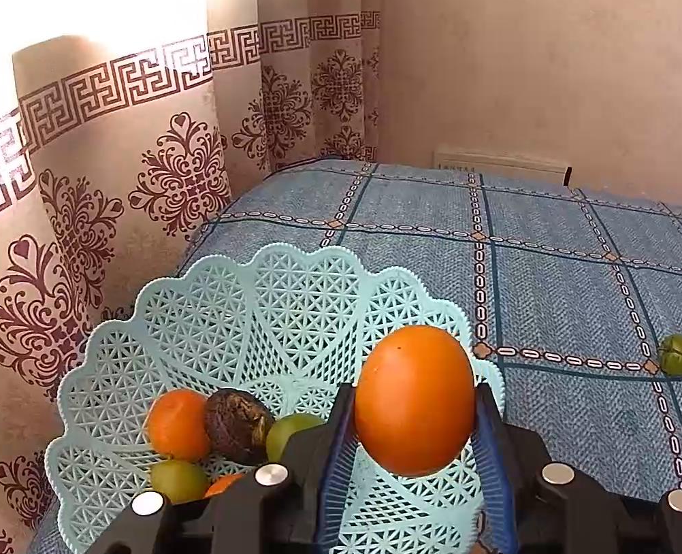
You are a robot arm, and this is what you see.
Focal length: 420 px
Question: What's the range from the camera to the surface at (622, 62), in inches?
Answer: About 33.5in.

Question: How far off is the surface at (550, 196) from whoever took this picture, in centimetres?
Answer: About 42.5cm.

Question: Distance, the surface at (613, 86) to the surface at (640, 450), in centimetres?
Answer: About 112.2cm.

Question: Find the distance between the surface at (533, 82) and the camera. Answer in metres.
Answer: About 0.976m.

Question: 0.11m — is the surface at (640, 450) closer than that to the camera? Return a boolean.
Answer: False

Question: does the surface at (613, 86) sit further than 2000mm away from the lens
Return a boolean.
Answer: False

